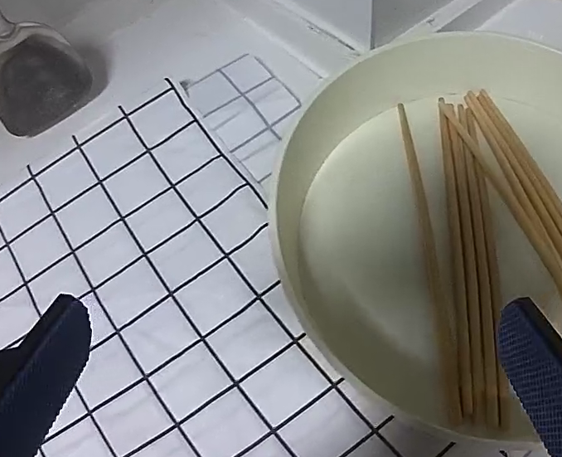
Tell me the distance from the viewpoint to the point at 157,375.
32.1cm.

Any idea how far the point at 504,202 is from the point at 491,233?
2.8cm.

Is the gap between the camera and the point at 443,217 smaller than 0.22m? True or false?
False.

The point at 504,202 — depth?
33.1cm.

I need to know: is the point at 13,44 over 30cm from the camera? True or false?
True.

